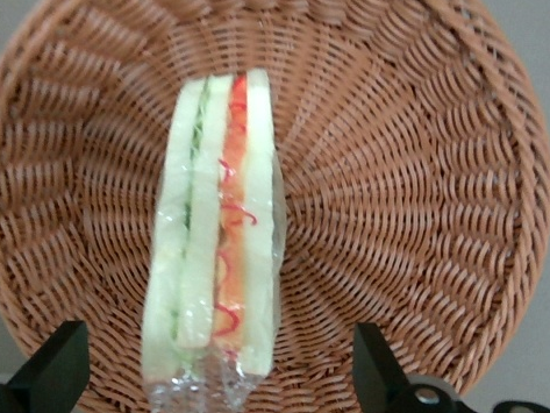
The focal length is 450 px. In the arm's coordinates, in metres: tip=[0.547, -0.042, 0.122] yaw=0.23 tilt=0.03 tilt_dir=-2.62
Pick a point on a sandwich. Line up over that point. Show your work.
Sandwich: at (213, 249)
Going straight down, the gripper lands at: (224, 326)
Offset right in the picture ≈ -0.006 m
Offset up in the picture ≈ 0.023 m
Picture right, in the arm's axes = (cos(yaw), sin(yaw)) = (cos(0.23), sin(0.23)) = (0.974, 0.228)
Picture up, in the arm's axes = (-sin(yaw), cos(yaw)) = (-0.228, 0.974)
Move = offset right · picture right + offset up · picture up = -0.006 · (0.974, 0.228) + 0.023 · (-0.228, 0.974) = (-0.011, 0.021) m
Target = tip + move = (0.547, -0.042) + (-0.011, 0.021) = (0.536, -0.021) m
Length of the move = √((-0.011)² + 0.021²) = 0.024 m
Already lined up (within 0.02 m)? 0.024 ≥ 0.02, so no
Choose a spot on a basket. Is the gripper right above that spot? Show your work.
Basket: at (406, 155)
Going straight down, the gripper lands at: (224, 326)
Offset right in the picture ≈ 0.096 m
Offset up in the picture ≈ 0.050 m
Picture right, in the arm's axes = (cos(yaw), sin(yaw)) = (cos(0.23), sin(0.23)) = (0.974, 0.228)
Picture up, in the arm's axes = (-sin(yaw), cos(yaw)) = (-0.228, 0.974)
Move = offset right · picture right + offset up · picture up = 0.096 · (0.974, 0.228) + 0.050 · (-0.228, 0.974) = (0.082, 0.071) m
Target = tip + move = (0.547, -0.042) + (0.082, 0.071) = (0.629, 0.029) m
Length of the move = √(0.082² + 0.071²) = 0.108 m
Lined up (within 0.02 m)? 0.108 ≥ 0.02, so no
